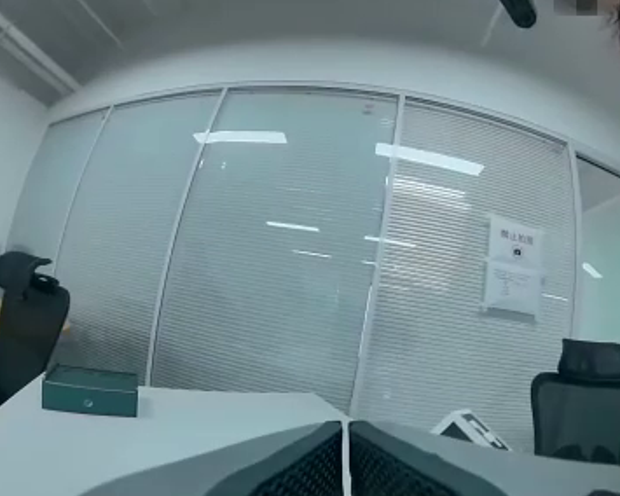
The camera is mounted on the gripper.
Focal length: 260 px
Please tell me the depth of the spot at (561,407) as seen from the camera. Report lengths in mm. Maybe 583 mm.
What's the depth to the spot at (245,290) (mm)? Maybe 1241 mm.
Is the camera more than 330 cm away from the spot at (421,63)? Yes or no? no
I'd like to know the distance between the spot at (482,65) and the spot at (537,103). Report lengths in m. approx 0.431 m
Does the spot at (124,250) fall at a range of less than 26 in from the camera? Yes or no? no
